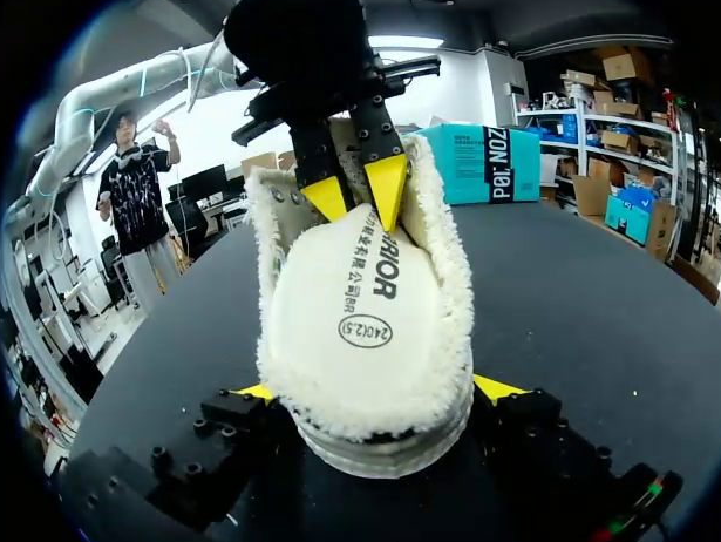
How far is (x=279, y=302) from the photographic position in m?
0.08

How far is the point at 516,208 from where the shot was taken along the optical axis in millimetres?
369

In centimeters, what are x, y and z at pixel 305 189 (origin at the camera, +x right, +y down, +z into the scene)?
(-3.0, -4.3, 12.4)

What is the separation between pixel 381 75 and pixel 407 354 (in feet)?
0.49

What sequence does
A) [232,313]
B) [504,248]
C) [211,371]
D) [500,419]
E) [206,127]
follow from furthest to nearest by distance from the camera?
[206,127]
[504,248]
[232,313]
[211,371]
[500,419]

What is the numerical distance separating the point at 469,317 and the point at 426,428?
4.2cm

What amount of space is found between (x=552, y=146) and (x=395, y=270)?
341.9cm

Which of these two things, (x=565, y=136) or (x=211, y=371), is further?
(x=565, y=136)

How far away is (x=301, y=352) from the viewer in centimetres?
7.0

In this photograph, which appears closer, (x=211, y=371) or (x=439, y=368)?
(x=439, y=368)

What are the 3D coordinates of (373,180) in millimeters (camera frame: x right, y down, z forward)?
(6, -45, 117)

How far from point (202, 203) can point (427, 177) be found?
352.3 centimetres

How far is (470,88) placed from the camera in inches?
106.90

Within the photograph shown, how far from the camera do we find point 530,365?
9.9 centimetres

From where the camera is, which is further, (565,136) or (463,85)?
(463,85)

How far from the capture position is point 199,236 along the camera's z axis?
85.40 inches

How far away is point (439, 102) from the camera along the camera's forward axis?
283.3 centimetres

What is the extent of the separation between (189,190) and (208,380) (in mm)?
3322

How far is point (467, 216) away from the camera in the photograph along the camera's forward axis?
339 mm

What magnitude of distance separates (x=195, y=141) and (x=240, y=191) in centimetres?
123.0

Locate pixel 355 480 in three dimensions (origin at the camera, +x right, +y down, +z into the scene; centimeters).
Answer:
(-0.4, 7.9, 6.9)

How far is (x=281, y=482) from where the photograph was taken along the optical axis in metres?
0.06

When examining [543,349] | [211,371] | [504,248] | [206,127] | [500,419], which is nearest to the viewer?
[500,419]
